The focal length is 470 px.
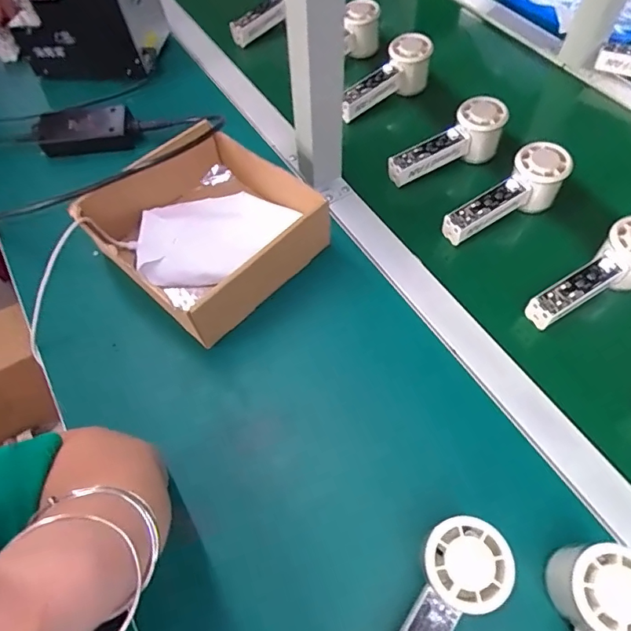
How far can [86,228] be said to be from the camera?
471 mm

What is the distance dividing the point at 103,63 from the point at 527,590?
79.6cm

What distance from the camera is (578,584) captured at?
0.309 metres

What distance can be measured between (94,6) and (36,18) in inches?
3.41

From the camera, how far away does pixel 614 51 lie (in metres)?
0.646

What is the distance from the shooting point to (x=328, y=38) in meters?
0.412

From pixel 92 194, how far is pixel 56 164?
20.1cm

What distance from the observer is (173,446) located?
0.445 meters

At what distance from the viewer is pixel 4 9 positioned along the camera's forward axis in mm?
698

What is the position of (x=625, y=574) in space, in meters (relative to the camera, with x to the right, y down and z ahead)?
(0.203, 0.169, 0.308)

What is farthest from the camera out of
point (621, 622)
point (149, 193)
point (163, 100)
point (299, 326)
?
point (163, 100)

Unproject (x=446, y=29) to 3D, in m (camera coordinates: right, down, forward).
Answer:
(0.272, -0.596, 0.981)

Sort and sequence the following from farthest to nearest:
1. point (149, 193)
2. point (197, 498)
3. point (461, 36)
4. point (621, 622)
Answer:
1. point (461, 36)
2. point (149, 193)
3. point (197, 498)
4. point (621, 622)

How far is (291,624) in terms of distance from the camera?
365 millimetres

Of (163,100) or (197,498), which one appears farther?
(163,100)

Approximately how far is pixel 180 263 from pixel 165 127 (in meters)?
0.229

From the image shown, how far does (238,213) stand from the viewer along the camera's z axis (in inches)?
21.55

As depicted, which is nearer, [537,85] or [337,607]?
[337,607]

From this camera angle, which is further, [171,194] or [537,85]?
[537,85]

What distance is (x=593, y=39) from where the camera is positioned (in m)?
0.648

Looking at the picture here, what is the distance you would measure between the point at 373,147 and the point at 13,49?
54.0 centimetres

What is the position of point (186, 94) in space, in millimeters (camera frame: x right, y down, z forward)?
(-188, -322, 685)

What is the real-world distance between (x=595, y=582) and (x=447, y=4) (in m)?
1.025
